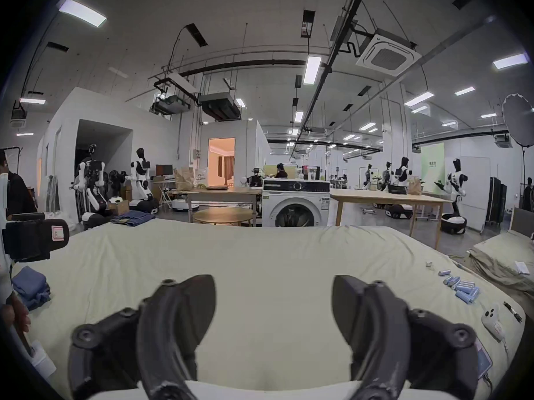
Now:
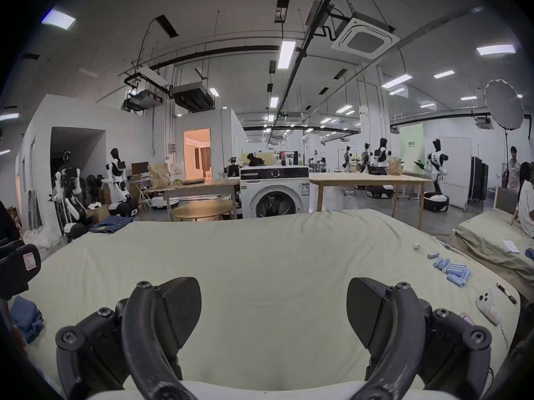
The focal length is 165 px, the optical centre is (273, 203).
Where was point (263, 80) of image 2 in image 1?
[288, 94]
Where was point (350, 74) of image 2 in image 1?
[374, 91]
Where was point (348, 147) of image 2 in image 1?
[370, 165]
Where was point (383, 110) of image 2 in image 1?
[405, 128]
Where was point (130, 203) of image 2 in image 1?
[151, 202]
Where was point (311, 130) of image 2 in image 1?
[334, 146]
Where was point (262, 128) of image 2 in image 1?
[286, 142]
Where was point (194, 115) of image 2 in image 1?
[220, 124]
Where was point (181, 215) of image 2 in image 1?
[201, 218]
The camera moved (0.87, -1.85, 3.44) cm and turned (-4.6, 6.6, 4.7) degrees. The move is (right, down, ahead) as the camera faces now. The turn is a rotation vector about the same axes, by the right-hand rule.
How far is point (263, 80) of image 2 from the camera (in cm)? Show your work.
Same point in image 1: (288, 94)
Lens distortion: too large to triangulate
Estimated depth ≈ 671.2 cm
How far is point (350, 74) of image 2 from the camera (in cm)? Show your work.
Same point in image 1: (374, 91)
Lens distortion: too large to triangulate
Estimated depth ≈ 555.4 cm
